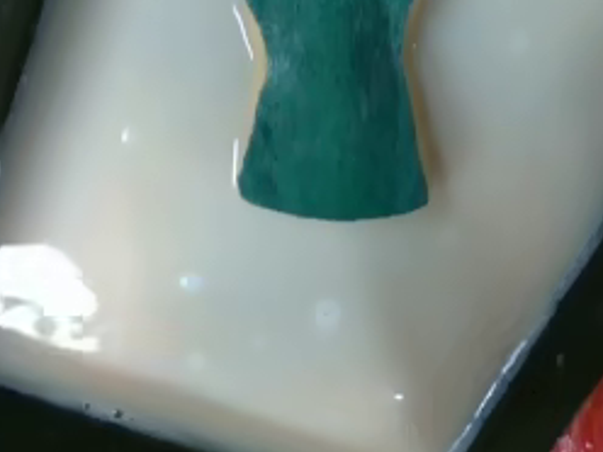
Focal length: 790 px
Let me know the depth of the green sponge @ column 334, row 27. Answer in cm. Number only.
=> 20.4
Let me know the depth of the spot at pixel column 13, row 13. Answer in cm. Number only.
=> 21.2
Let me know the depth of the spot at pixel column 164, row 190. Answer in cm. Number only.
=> 23.8
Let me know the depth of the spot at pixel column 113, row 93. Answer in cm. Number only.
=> 22.8
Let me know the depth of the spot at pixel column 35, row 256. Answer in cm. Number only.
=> 24.9
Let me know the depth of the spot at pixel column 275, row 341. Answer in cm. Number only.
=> 25.6
